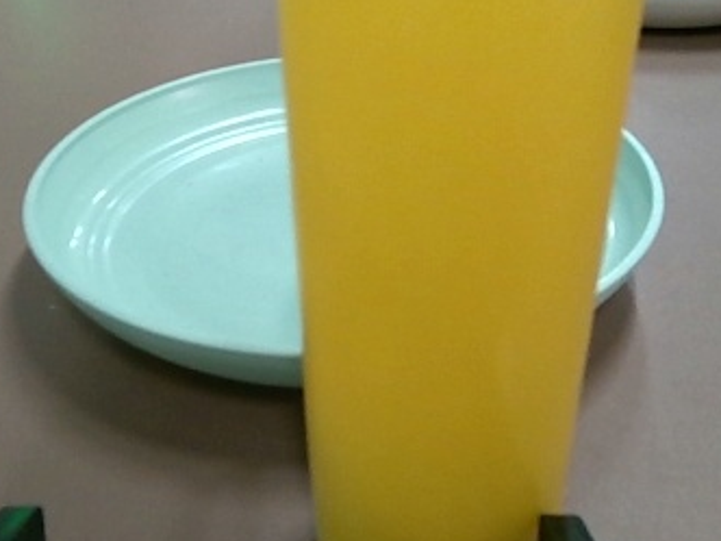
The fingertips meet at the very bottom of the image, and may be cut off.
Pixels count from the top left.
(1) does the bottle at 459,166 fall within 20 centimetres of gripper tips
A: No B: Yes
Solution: B
